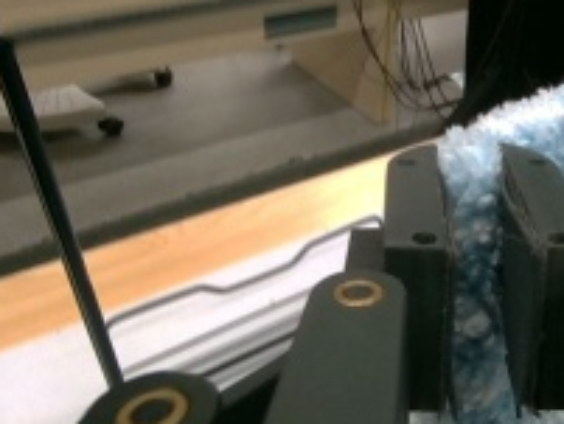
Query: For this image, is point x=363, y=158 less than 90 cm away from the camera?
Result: No.
